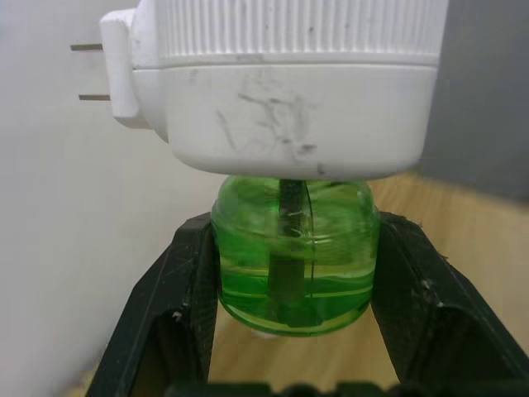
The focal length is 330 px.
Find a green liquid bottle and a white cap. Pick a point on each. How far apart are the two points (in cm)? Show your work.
Green liquid bottle: at (298, 240), depth ≈ 7.1 cm
White cap: at (282, 88), depth ≈ 5.2 cm
Offset across the image ≈ 2.7 cm
Depth offset = 7.1 - 5.2 = 1.9 cm
Total distance = √(offset across the image² + depth offset²) = √(2.7² + 1.9²) = 3.3 cm
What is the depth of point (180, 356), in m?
0.063
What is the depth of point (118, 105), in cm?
7.2
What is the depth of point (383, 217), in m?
0.081
